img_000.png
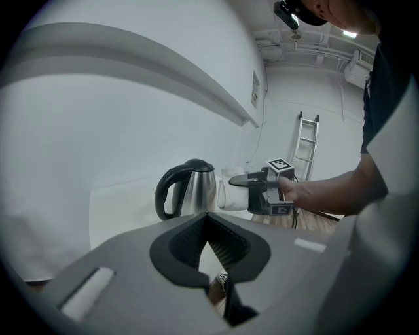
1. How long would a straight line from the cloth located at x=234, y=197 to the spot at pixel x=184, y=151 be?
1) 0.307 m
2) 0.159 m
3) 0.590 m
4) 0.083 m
3) 0.590 m
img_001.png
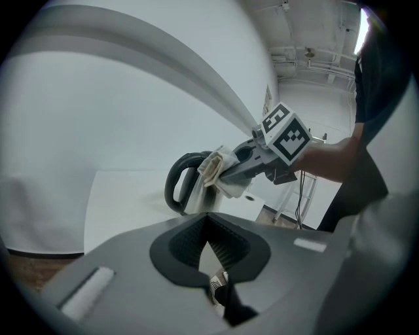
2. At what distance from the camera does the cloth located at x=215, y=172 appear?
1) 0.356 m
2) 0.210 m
2) 0.210 m
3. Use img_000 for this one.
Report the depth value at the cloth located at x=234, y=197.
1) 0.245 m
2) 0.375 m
1) 0.245 m
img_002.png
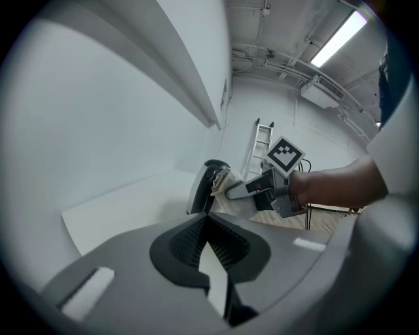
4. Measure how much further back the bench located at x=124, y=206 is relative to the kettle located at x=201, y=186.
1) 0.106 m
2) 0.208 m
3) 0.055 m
3) 0.055 m
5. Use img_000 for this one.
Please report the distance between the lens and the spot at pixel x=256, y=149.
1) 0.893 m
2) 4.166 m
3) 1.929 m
3) 1.929 m
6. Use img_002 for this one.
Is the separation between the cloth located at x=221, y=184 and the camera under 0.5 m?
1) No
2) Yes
2) Yes
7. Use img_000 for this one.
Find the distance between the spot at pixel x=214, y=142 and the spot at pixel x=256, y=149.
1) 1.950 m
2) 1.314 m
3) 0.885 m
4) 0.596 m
2) 1.314 m
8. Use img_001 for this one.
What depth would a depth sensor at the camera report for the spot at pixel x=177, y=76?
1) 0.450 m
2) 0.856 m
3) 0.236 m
1) 0.450 m
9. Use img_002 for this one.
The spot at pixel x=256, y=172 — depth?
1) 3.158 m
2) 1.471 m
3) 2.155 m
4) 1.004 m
3) 2.155 m
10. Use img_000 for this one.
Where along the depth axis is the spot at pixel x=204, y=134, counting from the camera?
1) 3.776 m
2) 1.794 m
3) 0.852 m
3) 0.852 m
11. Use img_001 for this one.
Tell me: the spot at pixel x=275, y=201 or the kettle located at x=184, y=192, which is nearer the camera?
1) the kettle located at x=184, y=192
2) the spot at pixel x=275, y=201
1) the kettle located at x=184, y=192
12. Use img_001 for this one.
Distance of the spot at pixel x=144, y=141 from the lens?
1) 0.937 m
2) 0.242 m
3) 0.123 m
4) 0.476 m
4) 0.476 m
